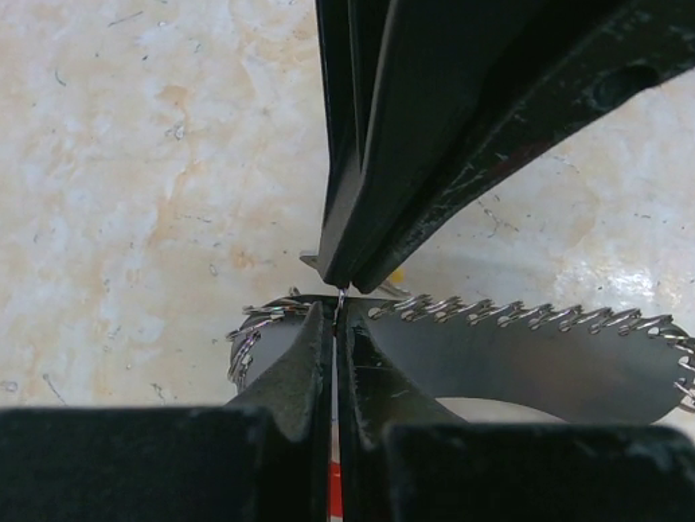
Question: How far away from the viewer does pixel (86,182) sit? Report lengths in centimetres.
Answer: Looks like 28.6 centimetres.

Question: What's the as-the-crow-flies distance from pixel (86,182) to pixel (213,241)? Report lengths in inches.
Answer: About 3.5 inches apart.

